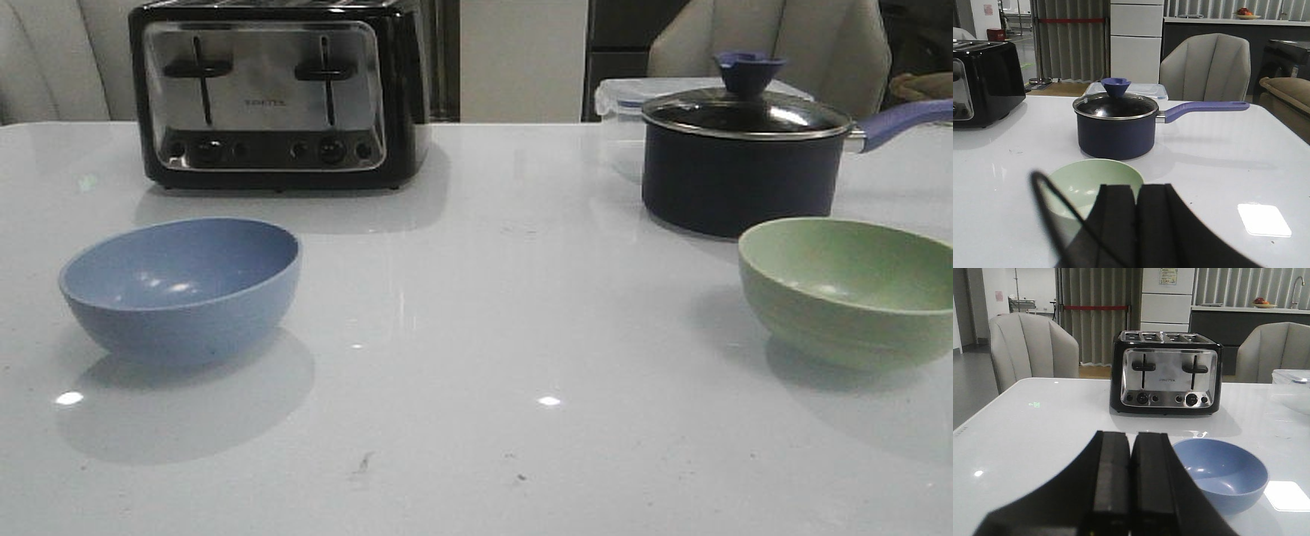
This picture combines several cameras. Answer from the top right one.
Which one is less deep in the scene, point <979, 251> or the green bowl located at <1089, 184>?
Point <979, 251>
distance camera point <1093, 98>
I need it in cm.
Around 58.6 centimeters
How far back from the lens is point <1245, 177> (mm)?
Around 500 millimeters
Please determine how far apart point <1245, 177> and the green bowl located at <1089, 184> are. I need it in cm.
Around 27.1 centimeters
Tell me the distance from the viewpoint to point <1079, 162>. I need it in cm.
Around 42.4 centimeters
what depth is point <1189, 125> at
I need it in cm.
Around 71.8 centimeters
